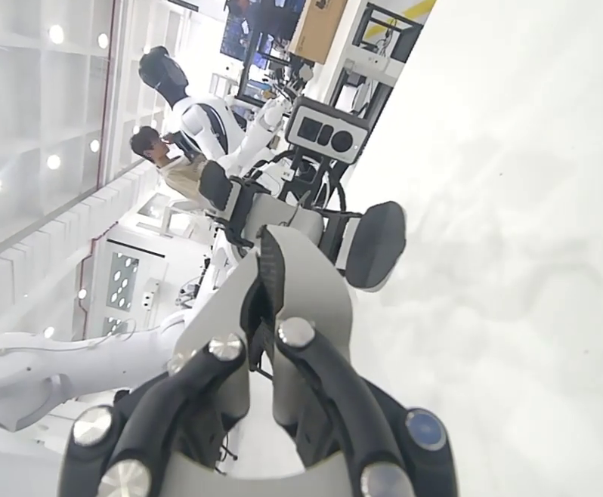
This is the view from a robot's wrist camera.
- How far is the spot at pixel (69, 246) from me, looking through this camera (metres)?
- About 4.485 metres.
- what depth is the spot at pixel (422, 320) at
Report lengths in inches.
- About 11.7 inches.
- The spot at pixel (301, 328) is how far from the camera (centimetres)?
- About 8.7 centimetres.
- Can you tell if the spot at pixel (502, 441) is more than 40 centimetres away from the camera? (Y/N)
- N.
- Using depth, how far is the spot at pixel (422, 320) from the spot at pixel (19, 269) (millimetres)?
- About 5060 millimetres.
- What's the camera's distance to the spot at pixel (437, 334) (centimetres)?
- About 27.0 centimetres.
